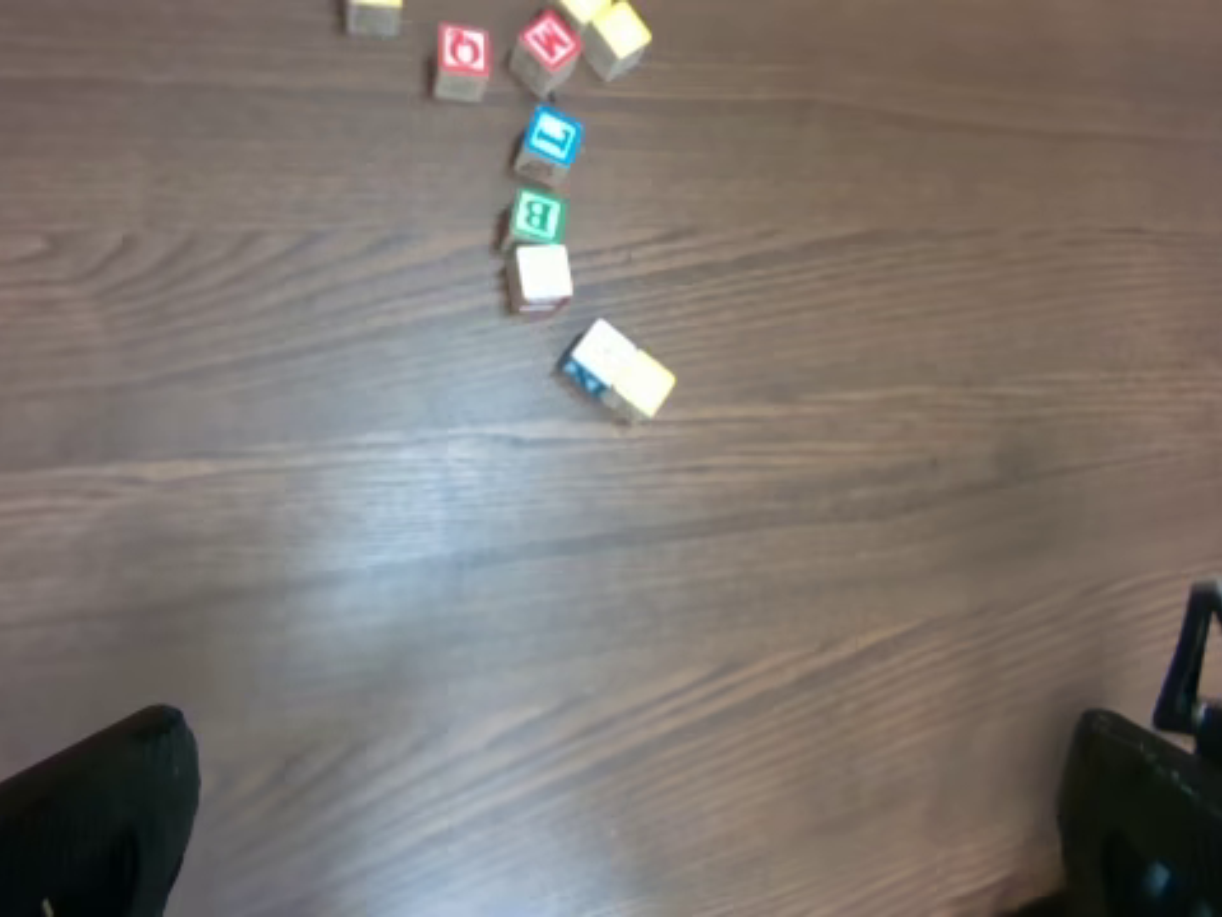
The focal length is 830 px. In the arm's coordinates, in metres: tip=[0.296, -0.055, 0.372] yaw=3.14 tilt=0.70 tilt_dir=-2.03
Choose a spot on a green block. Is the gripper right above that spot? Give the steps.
Green block: pixel (540, 207)
Spot straight below the gripper: (365, 626)
Gap right in the image ≈ 0.083 m
Gap up in the image ≈ 0.242 m
Image right, in the arm's axes = (cos(yaw), sin(yaw)) = (cos(3.14), sin(3.14)) = (-1.000, 0.002)
Image up, in the arm's axes = (-sin(yaw), cos(yaw)) = (-0.002, -1.000)
Move = gap right · image right + gap up · image up = 0.083 · (-1.000, 0.002) + 0.242 · (-0.002, -1.000) = (-0.083, -0.242) m
Goal = tip + move = (0.296, -0.055) + (-0.083, -0.242) = (0.213, -0.297) m
Length of the move = √((-0.083)² + (-0.242)²) = 0.256 m
Lined up (within 0.02 m)? 0.256 ≥ 0.02, so no
